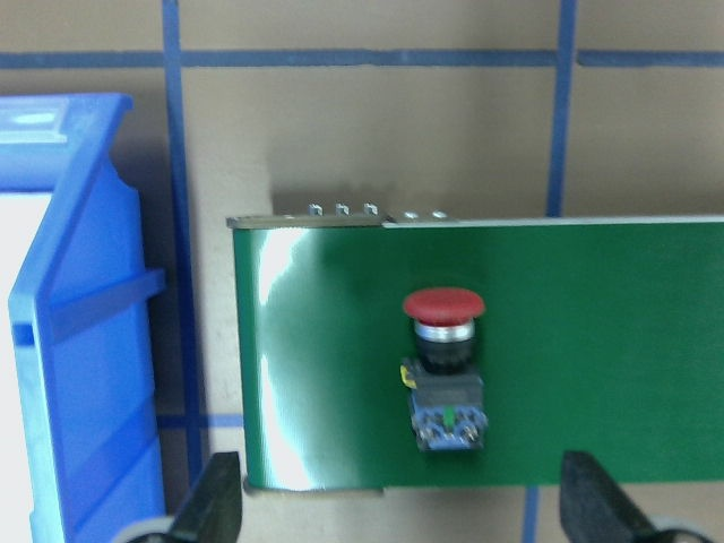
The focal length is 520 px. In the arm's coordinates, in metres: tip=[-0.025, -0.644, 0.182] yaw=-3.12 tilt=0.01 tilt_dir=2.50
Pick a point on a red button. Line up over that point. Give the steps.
Red button: pixel (444, 362)
Where the gripper would land: (388, 353)
Error right in the image ≈ 0.028 m
Error up in the image ≈ -0.004 m
Image right, in the arm's axes = (cos(yaw), sin(yaw)) = (cos(-3.12), sin(-3.12)) = (-1.000, -0.022)
Image up, in the arm's axes = (-sin(yaw), cos(yaw)) = (0.022, -1.000)
Move = error right · image right + error up · image up = 0.028 · (-1.000, -0.022) + (-0.004) · (0.022, -1.000) = (-0.028, 0.003) m
New position = tip + move = (-0.025, -0.644) + (-0.028, 0.003) = (-0.053, -0.641) m
Length of the move = √((-0.028)² + 0.003²) = 0.028 m
Lined up already (within 0.02 m)? 0.028 ≥ 0.02, so no
